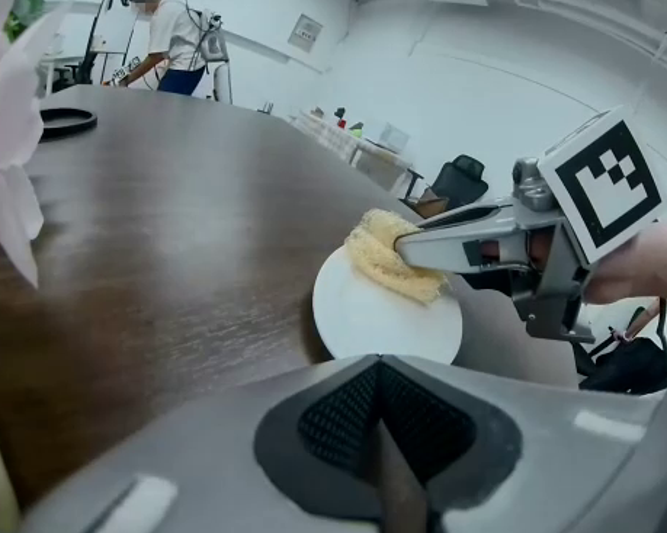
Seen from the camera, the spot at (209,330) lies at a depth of 0.115 m.
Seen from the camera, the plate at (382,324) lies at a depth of 0.155 m.
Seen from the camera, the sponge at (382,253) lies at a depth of 0.181 m.
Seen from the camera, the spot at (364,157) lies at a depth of 2.684 m.
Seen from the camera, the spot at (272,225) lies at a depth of 0.213 m.
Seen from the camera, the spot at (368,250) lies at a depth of 0.183 m.
